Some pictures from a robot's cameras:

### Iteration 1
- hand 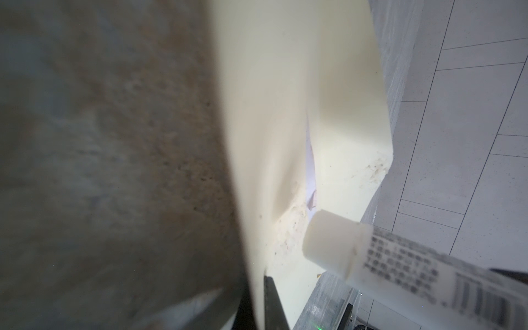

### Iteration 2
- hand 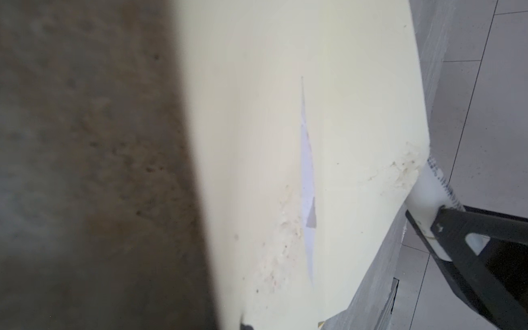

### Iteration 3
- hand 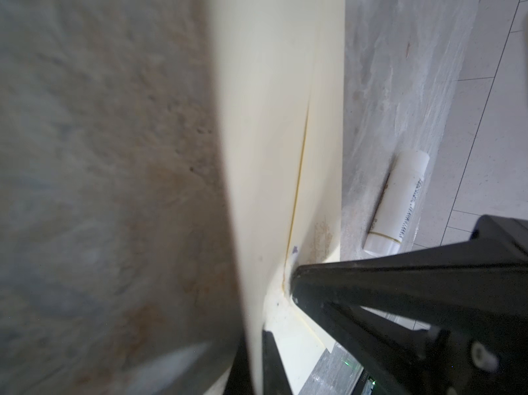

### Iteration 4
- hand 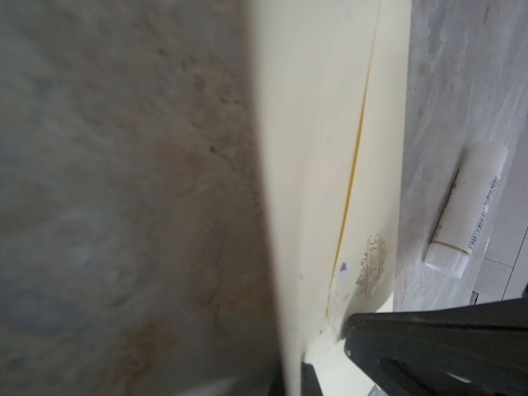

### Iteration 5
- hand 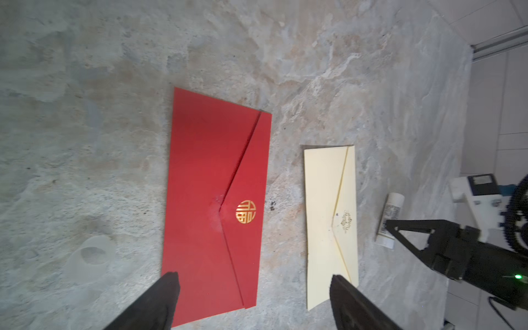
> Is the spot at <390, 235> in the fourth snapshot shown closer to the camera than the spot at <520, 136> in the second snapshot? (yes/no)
Yes.
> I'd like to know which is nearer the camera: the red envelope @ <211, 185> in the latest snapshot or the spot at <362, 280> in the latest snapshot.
The red envelope @ <211, 185> in the latest snapshot.
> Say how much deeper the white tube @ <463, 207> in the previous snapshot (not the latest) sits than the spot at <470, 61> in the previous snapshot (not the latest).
2.4 cm.
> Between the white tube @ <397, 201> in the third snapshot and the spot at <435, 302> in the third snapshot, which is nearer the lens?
The spot at <435, 302> in the third snapshot.
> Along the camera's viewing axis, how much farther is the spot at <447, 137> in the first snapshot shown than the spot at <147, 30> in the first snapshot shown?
39.1 cm.
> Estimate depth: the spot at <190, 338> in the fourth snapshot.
6.3 cm.
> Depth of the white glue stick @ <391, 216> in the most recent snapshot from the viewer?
34.0 cm.
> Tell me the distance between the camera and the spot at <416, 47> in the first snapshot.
43.2 cm.
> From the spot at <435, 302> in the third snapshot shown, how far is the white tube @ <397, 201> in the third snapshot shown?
13.7 cm.
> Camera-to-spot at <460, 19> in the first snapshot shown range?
38.2 cm.
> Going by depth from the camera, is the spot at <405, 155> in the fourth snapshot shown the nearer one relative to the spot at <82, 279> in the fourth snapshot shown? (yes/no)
No.
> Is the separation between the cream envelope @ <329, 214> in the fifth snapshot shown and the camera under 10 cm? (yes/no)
No.
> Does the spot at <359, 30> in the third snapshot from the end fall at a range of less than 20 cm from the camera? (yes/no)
Yes.
